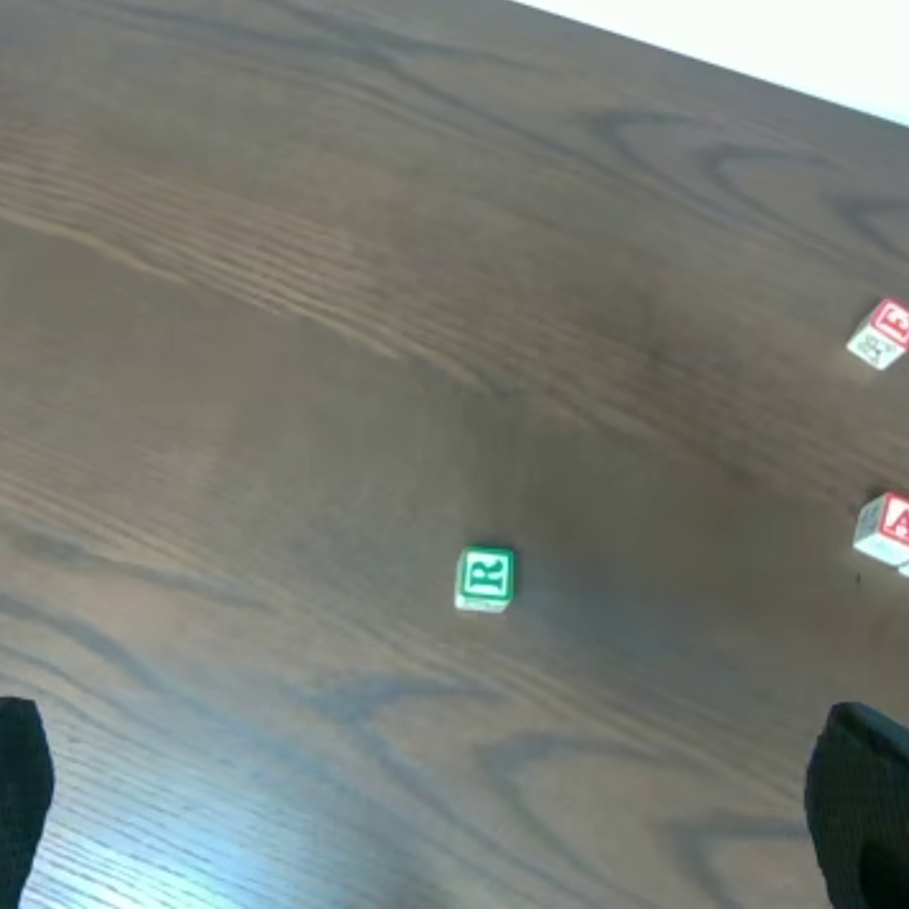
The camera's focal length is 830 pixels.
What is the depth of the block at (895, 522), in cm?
50.6
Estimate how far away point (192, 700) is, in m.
0.467
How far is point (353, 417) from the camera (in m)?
0.536
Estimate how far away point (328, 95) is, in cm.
63.5
